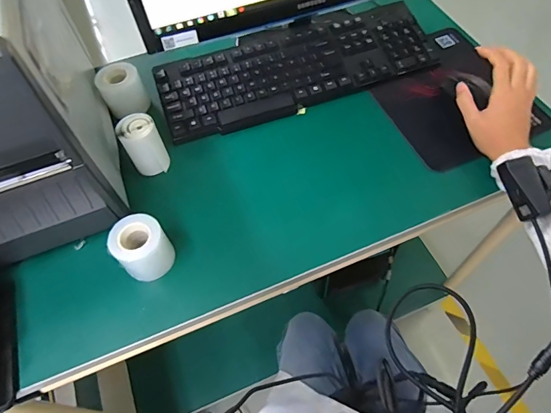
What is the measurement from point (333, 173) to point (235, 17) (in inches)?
10.64

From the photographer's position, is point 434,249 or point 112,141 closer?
point 112,141

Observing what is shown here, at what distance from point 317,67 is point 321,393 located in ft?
1.665

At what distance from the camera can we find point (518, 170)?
433 mm

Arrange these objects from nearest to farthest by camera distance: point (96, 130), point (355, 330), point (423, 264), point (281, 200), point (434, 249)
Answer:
point (96, 130) → point (281, 200) → point (355, 330) → point (423, 264) → point (434, 249)

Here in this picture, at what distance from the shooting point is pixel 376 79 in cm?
60.8

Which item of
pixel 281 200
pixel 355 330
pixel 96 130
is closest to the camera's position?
pixel 96 130

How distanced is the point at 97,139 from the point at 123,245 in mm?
150

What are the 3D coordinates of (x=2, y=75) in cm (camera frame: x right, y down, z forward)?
(-21.0, -10.1, 30.8)

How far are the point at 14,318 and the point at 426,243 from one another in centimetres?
104.6

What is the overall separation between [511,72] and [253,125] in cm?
34.8

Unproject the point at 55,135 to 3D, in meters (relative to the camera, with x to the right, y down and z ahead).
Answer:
(-0.200, -0.065, 0.362)

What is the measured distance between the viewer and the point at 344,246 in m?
0.585

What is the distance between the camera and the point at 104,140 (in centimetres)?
54.3

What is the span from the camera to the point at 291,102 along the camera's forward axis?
600mm

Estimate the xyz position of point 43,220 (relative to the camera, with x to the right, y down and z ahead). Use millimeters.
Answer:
(-267, 16, 457)

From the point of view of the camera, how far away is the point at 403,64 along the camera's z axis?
0.615 m

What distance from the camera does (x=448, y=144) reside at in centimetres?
54.3

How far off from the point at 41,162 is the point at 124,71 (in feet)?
0.783

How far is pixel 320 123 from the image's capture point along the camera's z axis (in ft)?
2.004

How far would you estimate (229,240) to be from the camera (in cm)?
56.7

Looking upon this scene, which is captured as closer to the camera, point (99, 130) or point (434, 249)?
point (99, 130)

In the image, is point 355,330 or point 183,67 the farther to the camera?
point 355,330
